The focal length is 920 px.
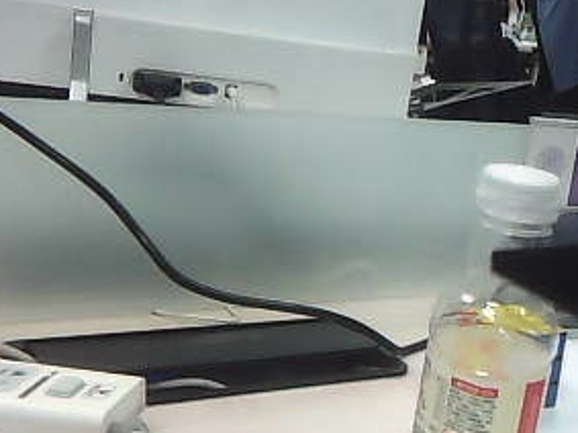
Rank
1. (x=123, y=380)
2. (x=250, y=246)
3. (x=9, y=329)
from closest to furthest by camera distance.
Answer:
(x=123, y=380) < (x=9, y=329) < (x=250, y=246)

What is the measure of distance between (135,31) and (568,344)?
0.468 meters

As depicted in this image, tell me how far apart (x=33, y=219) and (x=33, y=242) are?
0.017 m

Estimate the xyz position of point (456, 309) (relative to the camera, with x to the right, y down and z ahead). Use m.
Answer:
(0.079, 0.044, 0.435)

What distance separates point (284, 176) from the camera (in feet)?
2.525

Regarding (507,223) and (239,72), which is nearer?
(507,223)

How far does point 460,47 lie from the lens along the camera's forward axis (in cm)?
251.5

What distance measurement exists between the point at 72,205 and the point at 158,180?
0.063 m

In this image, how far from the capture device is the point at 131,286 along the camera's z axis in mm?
748

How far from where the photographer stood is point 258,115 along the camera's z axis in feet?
2.437

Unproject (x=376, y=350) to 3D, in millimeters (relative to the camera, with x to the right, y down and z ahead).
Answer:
(65, 100, 693)

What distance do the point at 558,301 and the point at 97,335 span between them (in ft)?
1.330

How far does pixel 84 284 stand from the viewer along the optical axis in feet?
2.406

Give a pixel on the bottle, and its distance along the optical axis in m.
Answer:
[476, 409], 0.428 m

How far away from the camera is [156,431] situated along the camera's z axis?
577 mm

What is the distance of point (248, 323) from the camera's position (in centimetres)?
74.6

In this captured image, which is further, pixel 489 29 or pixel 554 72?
pixel 554 72

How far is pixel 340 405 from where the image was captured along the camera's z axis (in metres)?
0.623
